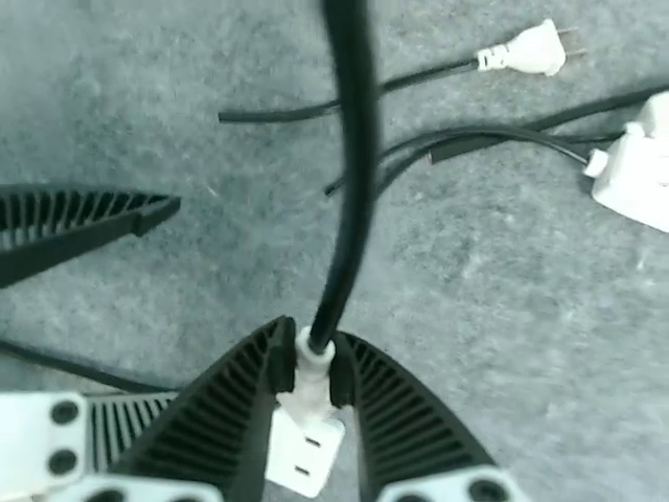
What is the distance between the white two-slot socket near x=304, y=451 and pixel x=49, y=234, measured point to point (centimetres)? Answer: 12.4 cm
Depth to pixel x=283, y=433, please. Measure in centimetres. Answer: 19.3 cm
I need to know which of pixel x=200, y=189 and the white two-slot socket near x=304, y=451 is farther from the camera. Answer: Pixel x=200, y=189
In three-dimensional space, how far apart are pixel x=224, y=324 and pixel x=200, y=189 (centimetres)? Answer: 6.8 cm
